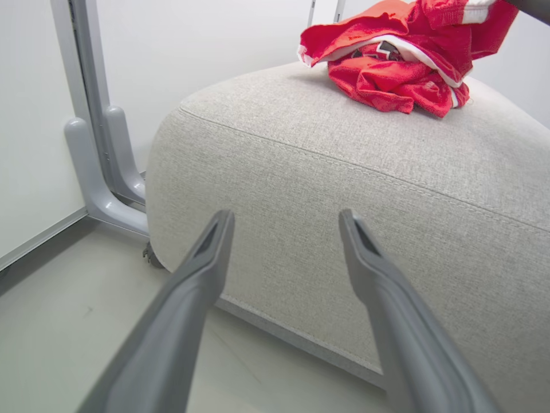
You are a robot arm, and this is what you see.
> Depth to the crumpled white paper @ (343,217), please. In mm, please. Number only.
crumpled white paper not found
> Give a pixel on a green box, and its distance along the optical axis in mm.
no green box in view
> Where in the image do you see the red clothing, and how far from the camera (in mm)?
(390,69), 289 millimeters
